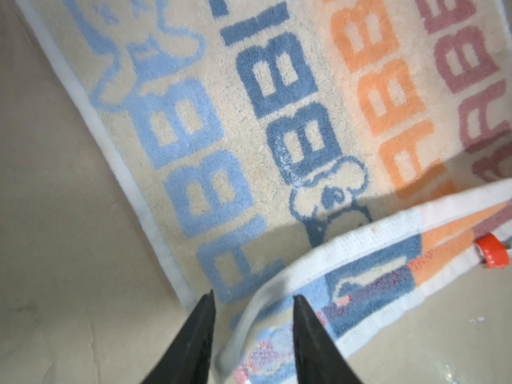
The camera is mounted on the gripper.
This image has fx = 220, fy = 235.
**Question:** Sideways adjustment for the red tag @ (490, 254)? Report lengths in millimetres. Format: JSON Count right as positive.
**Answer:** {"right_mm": 164}

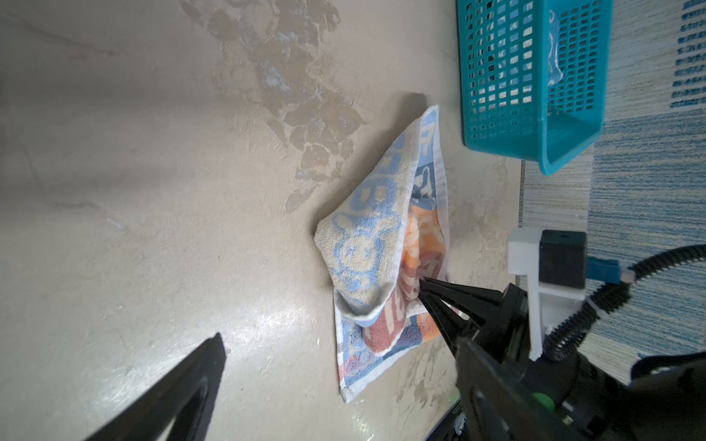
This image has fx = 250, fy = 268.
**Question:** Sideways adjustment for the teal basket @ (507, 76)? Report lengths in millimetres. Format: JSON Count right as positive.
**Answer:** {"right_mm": 199}

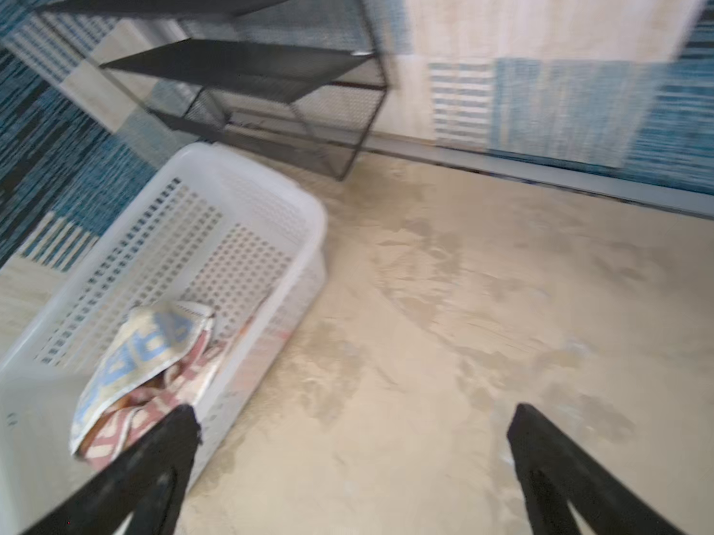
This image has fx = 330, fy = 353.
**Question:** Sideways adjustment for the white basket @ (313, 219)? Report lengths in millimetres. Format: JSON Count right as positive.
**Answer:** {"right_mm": -34}

